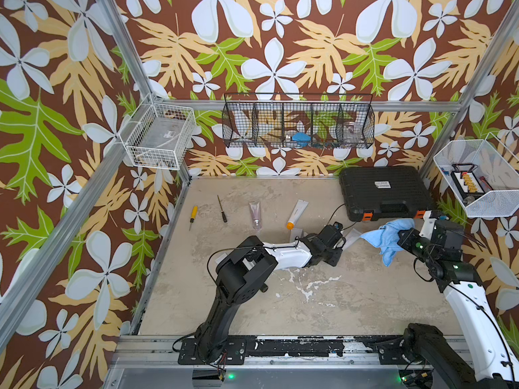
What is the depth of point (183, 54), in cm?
82.6
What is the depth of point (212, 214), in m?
1.094
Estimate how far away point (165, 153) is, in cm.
77.3
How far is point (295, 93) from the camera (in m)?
0.921
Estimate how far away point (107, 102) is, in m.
0.736
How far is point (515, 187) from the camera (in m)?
0.721
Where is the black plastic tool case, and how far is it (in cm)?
(374, 192), 110.2 cm
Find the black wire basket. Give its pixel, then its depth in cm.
(255, 121), 99.4 cm
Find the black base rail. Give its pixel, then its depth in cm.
(390, 349), 75.7 cm
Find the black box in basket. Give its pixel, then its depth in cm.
(465, 181), 84.6 cm
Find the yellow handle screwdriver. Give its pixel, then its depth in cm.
(195, 209), 109.5 cm
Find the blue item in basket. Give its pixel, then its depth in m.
(302, 138), 0.963 m
